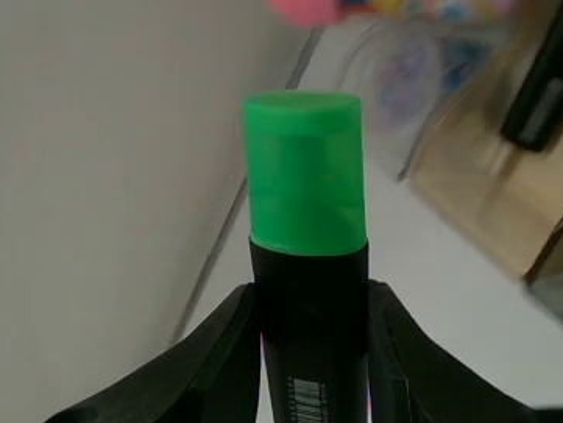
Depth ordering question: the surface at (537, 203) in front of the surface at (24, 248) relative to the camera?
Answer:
Yes.
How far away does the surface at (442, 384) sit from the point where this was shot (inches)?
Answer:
3.2 in.
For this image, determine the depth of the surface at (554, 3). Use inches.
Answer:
11.3 in.
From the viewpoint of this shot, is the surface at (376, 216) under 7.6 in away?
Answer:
No.
